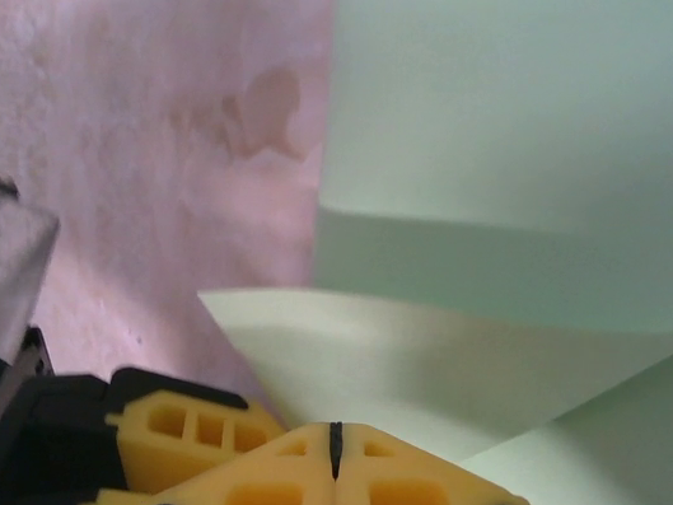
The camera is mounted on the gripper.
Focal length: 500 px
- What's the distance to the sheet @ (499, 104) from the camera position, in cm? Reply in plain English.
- Its depth is about 10.2 cm.
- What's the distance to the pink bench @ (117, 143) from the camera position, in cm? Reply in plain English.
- Its depth is about 23.1 cm.
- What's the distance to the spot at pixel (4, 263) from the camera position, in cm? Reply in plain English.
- Its depth is about 8.0 cm.
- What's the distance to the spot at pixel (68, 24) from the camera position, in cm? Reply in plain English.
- Its depth is about 26.6 cm.
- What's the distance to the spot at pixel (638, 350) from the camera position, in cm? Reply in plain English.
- Its depth is about 8.6 cm.
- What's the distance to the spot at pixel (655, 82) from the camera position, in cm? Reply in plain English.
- Its depth is about 8.3 cm.
